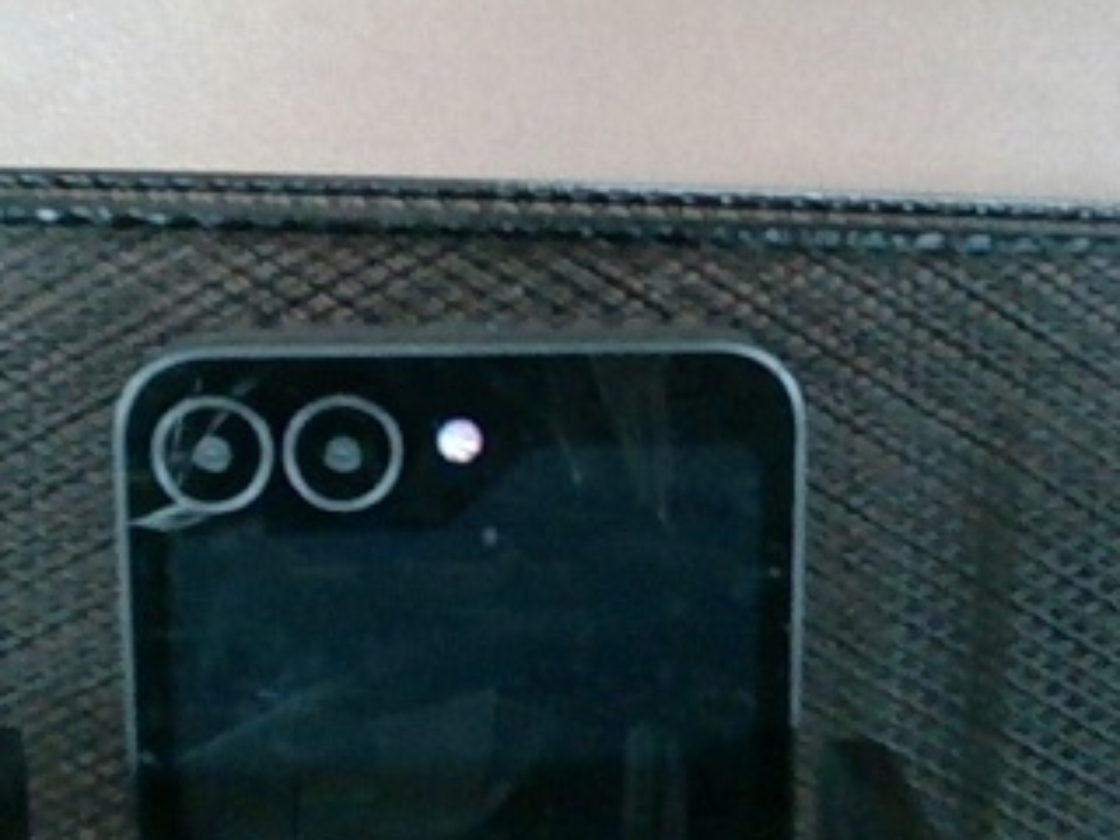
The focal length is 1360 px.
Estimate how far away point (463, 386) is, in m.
0.141
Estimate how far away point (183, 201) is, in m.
0.217
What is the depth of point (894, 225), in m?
0.223
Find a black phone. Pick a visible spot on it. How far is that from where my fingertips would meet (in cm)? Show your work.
Where the fingertips would meet: pixel (434, 771), depth: about 16.4 cm
Black phone: pixel (463, 589), depth: about 14.4 cm
Ahead = object depth - fingertip depth = 14.4 - 16.4 = -2.0 cm
Right of the fingertips: about 0.4 cm
Down from the fingertips: about -2.7 cm
Total distance = sqrt(ahead^2 + right^2 + down^2) = sqrt((-2.0)^2 + 0.4^2 + (-2.7)^2) = 3.4 cm
